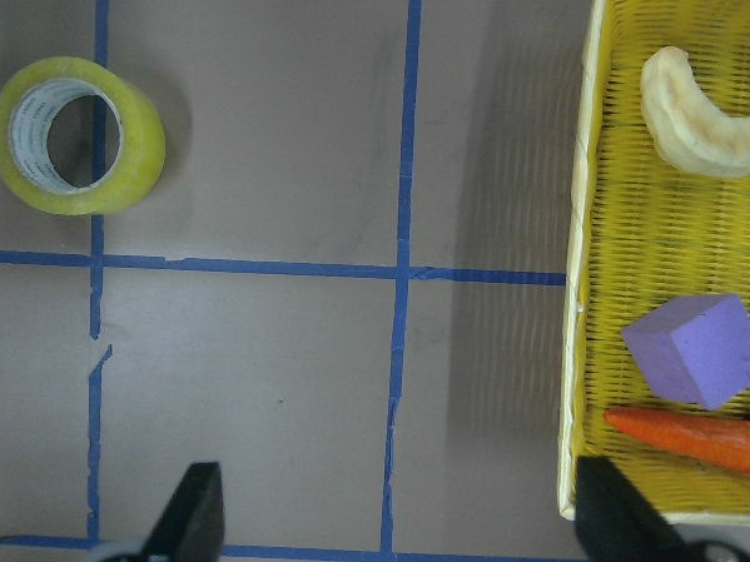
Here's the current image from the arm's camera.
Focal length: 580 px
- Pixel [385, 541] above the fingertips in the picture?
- No.
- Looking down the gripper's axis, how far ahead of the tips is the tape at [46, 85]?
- ~26.2 cm.
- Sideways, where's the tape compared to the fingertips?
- Left: 22.8 cm.
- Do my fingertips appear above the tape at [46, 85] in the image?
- No.
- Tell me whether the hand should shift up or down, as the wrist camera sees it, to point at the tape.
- Up.
